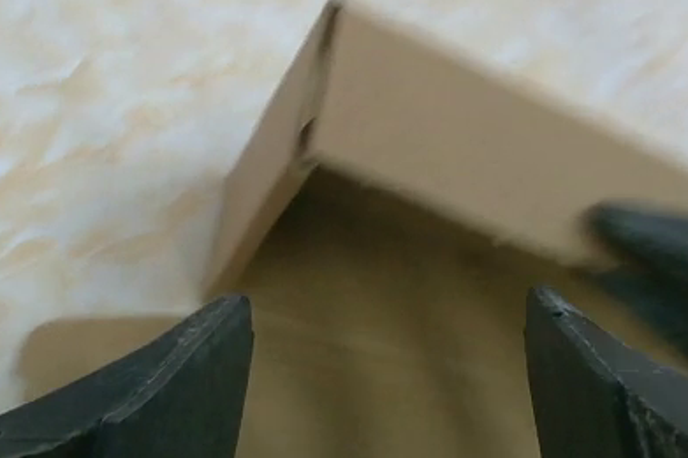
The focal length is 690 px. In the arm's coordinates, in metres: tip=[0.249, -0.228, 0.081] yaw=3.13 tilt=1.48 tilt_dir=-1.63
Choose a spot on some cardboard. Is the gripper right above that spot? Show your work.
Cardboard: at (403, 191)
Where the gripper would land: (279, 409)
Error right in the picture ≈ -0.003 m
Error up in the picture ≈ 0.021 m
Picture right, in the arm's axes = (cos(yaw), sin(yaw)) = (cos(3.13), sin(3.13)) = (-1.000, 0.012)
Picture up, in the arm's axes = (-sin(yaw), cos(yaw)) = (-0.012, -1.000)
Move = error right × picture right + error up × picture up = -0.003 × (-1.000, 0.012) + 0.021 × (-0.012, -1.000) = (0.003, -0.021) m
Goal = tip + move = (0.249, -0.228) + (0.003, -0.021) = (0.252, -0.249) m
Length of the move = √(0.003² + (-0.021)²) = 0.021 m
Lined up (within 0.02 m)? 0.021 ≥ 0.02, so no
